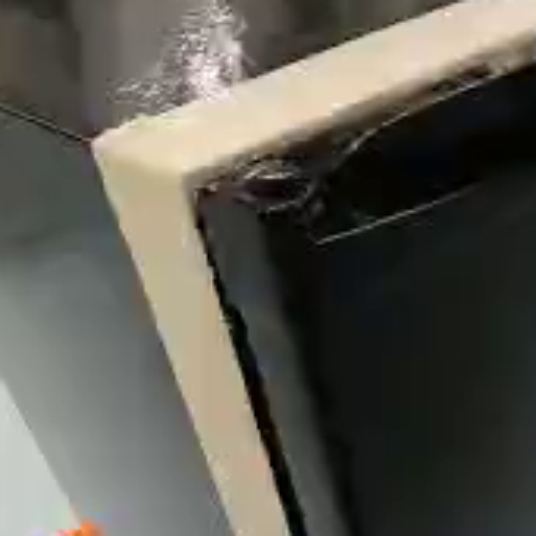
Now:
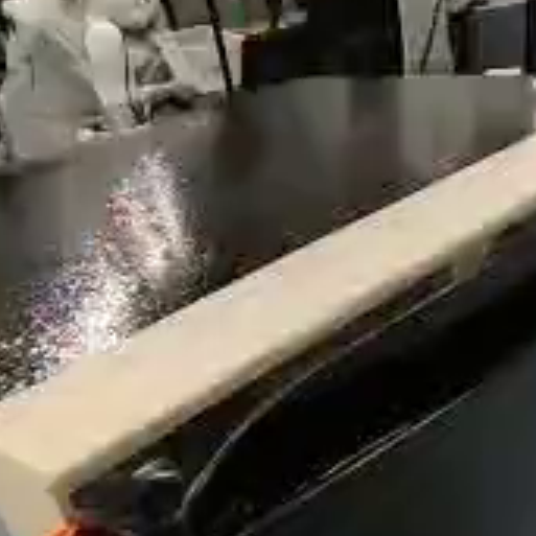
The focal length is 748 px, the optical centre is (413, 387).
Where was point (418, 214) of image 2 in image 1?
out of view
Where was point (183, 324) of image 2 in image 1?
[299, 71]
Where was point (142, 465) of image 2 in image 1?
[265, 165]
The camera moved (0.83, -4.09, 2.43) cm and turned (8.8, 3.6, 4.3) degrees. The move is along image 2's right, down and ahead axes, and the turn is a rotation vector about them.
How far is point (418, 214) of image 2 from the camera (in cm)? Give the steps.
In image 1: out of view, so can't triangulate
Estimated depth ≈ 29.4 cm
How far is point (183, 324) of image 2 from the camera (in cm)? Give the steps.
In image 1: (299, 71)
Lens distortion: small
Corrected for the turn = (299, 71) rotated by (-8.8, -3.6, -4.3) degrees = (239, 207)
Shift in y = 207 − 324 = -117 px
Pixels from centre = 207 − 387 = -180 px
Depth = (focal length × move down − pixels from centre × move ahead) / shift = (748 × (-4.09) − (-180) × 2.43) / (-117) = (-3059.32 − (-437.4)) / (-117) = -2621.92 / (-117) = 22.4 cm
